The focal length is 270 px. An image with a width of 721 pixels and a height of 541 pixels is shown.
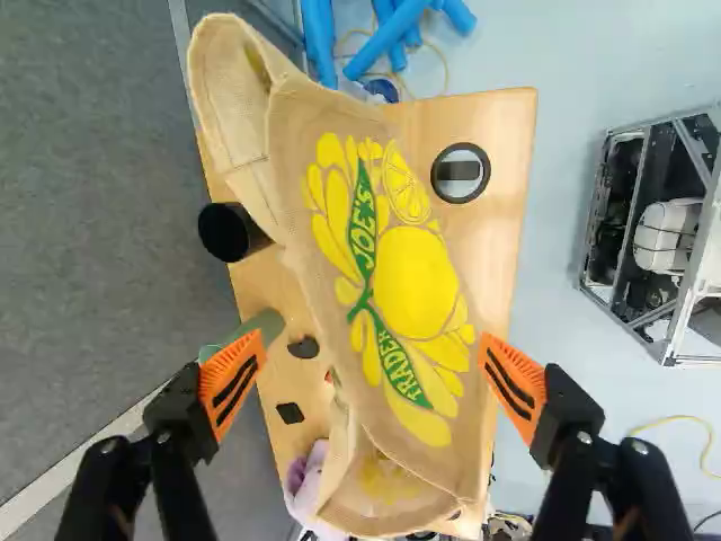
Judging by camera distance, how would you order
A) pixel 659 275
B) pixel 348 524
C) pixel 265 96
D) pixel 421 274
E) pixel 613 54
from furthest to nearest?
1. pixel 613 54
2. pixel 659 275
3. pixel 421 274
4. pixel 348 524
5. pixel 265 96

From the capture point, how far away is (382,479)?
328 millimetres

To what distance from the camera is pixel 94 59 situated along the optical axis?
40.2cm

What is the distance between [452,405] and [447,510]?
0.366ft

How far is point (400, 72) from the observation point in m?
1.02

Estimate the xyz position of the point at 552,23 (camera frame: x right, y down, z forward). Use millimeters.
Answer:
(604, -856, 855)

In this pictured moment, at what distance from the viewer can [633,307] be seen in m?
0.74

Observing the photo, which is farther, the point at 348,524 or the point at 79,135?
the point at 79,135

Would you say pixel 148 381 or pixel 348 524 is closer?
pixel 348 524

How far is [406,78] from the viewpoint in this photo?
1.02 m

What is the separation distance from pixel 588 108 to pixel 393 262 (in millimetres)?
1066

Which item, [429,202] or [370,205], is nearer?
[370,205]

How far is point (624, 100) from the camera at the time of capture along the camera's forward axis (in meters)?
0.87

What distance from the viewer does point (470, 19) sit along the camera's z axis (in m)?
0.87

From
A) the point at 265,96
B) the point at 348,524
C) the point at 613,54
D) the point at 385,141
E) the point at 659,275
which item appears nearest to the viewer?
the point at 265,96

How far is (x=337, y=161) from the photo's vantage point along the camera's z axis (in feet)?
0.92

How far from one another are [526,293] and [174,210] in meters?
1.25

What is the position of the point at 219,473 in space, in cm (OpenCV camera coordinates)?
(-36.5, 46.5, 64.3)

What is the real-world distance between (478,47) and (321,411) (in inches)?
50.84

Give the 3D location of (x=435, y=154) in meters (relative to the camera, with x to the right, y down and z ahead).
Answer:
(0.106, -0.206, 0.438)

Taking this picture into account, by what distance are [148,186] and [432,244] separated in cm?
51.6

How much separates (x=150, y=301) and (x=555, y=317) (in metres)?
1.38

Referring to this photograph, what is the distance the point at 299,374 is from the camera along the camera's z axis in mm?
689
